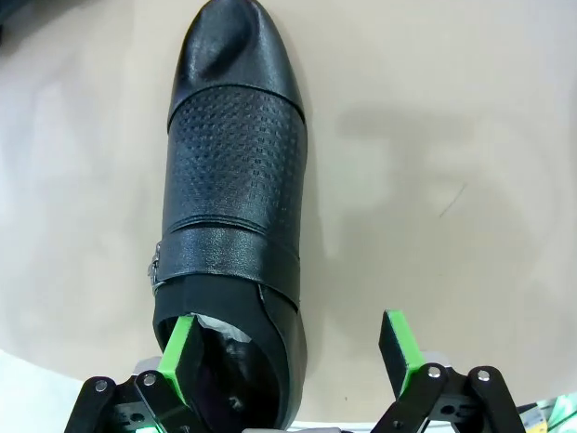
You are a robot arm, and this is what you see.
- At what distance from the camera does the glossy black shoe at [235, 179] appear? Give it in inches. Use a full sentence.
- Looking through the camera, the glossy black shoe at [235, 179] is about 6.2 in away.
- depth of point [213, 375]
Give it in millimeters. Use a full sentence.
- Along the camera's viewing axis, point [213, 375] is 134 mm out.
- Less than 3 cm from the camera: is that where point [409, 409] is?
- Nope.
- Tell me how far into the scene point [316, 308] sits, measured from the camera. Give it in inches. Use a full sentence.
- Point [316, 308] sits 8.9 in from the camera.
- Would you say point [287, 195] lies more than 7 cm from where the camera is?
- Yep.
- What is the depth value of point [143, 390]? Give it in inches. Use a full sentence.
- The camera is separated from point [143, 390] by 3.4 in.
